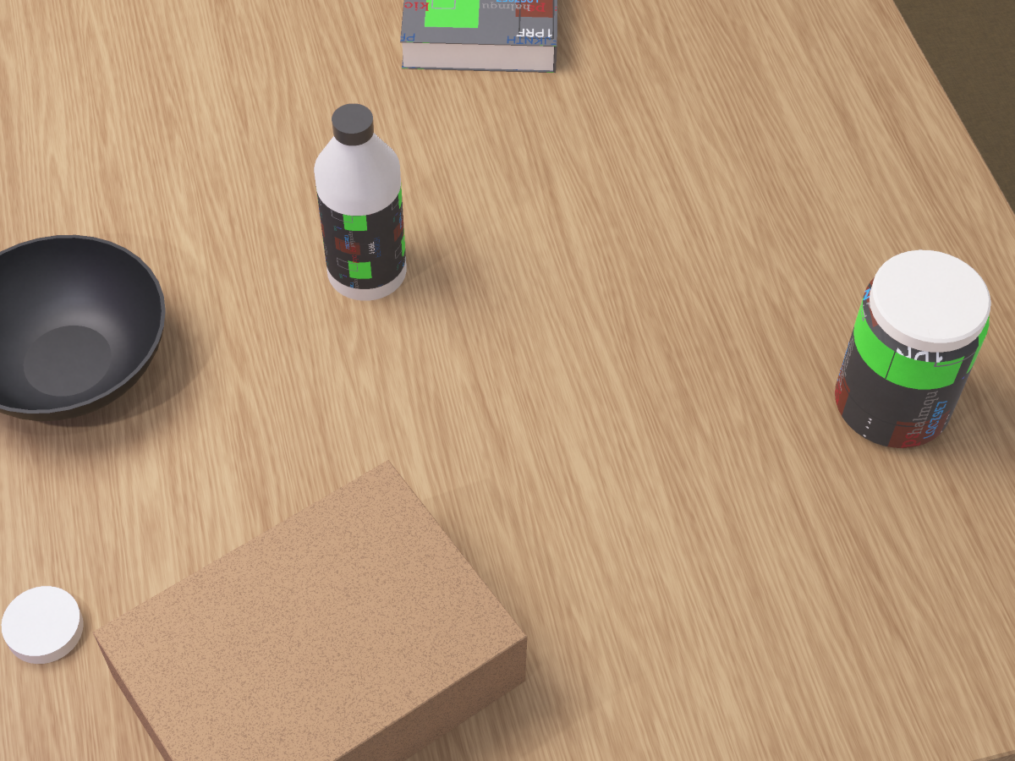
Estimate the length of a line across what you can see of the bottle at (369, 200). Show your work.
Real size ~ 6.2 cm
Edges: (319, 207), (400, 196)
Size in pixels = sqrt((400 - 319)**2 + (207 - 196)**2) = 82 px
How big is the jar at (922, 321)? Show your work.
Real size ~ 15.4 cm
Edges: (881, 445), (945, 254)
Size in pixels = sqrt((945 - 881)**2 + (445 - 254)**2) = 201 px
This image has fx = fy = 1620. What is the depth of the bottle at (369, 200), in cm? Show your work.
Depth = focal length * real size / size in pixels = 1620 * 6.2 / 82 = 122.5 cm
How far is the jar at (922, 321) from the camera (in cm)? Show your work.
Depth = focal length * real size / size in pixels = 1620 * 15.4 / 201 = 124.1 cm
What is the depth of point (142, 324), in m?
1.261
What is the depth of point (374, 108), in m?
1.422
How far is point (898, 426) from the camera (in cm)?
119.8
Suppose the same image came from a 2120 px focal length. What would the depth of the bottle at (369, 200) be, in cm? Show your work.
Depth = focal length * real size / size in pixels = 2120 * 6.2 / 82 = 160.3 cm
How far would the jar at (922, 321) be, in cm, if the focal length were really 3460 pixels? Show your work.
Depth = focal length * real size / size in pixels = 3460 * 15.4 / 201 = 265.1 cm
